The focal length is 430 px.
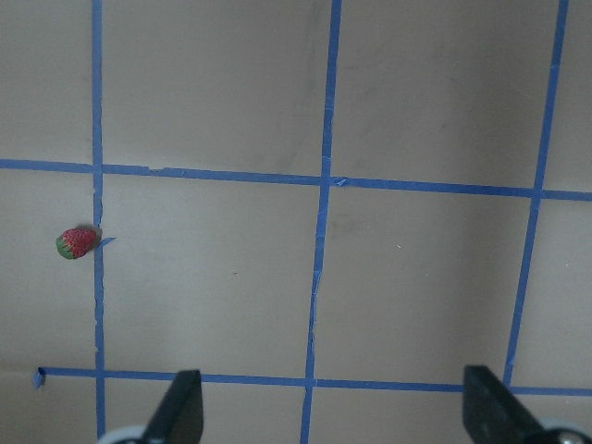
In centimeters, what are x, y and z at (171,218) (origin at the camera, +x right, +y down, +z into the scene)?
(-13.7, -0.5, 46.8)

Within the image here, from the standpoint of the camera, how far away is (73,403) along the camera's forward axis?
0.50m

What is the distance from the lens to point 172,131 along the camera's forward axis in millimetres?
454

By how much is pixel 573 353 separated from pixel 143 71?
0.58 meters

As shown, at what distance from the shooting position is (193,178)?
462mm

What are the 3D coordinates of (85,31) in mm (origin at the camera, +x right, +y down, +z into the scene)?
(-216, -195, 436)

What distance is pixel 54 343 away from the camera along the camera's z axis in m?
0.48

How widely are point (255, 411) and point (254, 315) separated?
11.8cm

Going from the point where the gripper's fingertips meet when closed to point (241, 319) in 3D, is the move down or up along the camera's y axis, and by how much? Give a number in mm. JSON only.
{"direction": "down", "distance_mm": 52}

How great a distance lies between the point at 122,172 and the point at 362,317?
309mm

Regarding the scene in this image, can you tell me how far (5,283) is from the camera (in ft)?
1.55

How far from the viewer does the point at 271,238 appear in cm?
47.5

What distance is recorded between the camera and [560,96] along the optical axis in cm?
45.9

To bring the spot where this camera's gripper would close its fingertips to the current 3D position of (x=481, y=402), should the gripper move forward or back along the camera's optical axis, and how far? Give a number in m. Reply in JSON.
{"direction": "back", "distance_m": 0.030}

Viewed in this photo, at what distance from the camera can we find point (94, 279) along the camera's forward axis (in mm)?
474

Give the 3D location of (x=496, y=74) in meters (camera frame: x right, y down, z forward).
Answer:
(0.211, -0.158, 0.454)

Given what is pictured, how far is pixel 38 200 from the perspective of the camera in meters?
0.46

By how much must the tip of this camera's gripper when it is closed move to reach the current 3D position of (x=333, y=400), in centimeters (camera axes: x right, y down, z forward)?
(3.0, 15.1, 34.7)

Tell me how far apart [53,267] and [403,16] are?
18.15 inches

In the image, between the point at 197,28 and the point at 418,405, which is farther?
the point at 418,405

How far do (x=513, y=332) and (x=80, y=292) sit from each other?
497 millimetres

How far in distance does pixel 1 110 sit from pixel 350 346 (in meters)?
0.46

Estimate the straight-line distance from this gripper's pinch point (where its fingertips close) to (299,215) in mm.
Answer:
319

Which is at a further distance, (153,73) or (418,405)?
(418,405)
